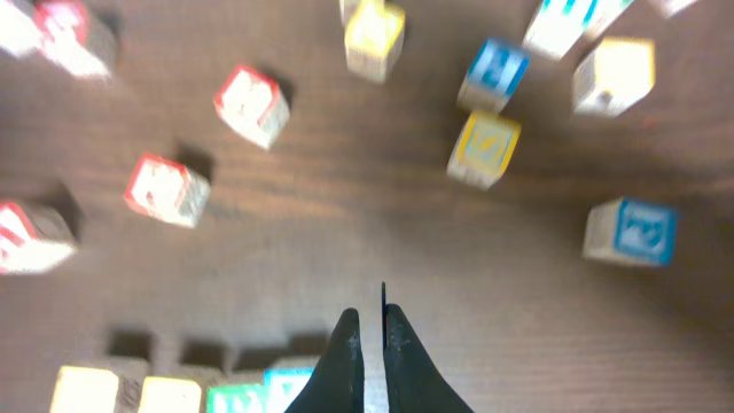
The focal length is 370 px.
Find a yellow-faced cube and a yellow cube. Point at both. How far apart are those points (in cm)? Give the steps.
Yellow-faced cube: pixel (490, 133), depth ≈ 21.6 cm
Yellow cube: pixel (375, 28), depth ≈ 23.3 cm
Difference across the image ≈ 9.6 cm
Depth difference = 23.3 - 21.6 = 1.7 cm
Straight-line distance = sqrt(difference across the image^2 + depth difference^2) = sqrt(9.6^2 + 1.7^2) = 9.7 cm
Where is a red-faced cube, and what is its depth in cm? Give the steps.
Position in the image: (166, 195)
Edge pixels: (158, 218), (177, 164)
Span in pixels = sqrt((177 - 158)^2 + (218 - 164)^2) = 57 px
True span ≈ 3.4 cm
Depth = focal length * true span / span in pixels = 370 * 3.4 / 57 = 22.1 cm
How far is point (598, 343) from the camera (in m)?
0.219
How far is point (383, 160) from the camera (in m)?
0.247
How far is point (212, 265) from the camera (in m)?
0.238
